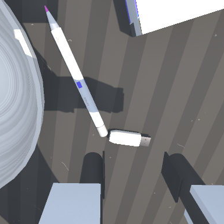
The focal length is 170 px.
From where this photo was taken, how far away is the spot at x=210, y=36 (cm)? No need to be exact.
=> 17 cm
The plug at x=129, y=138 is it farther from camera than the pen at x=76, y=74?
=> yes
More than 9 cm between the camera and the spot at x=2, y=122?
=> yes
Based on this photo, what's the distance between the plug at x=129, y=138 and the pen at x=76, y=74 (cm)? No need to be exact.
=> 9 cm
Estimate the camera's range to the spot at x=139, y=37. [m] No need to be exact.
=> 0.16 m
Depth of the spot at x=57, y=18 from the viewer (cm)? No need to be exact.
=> 15 cm
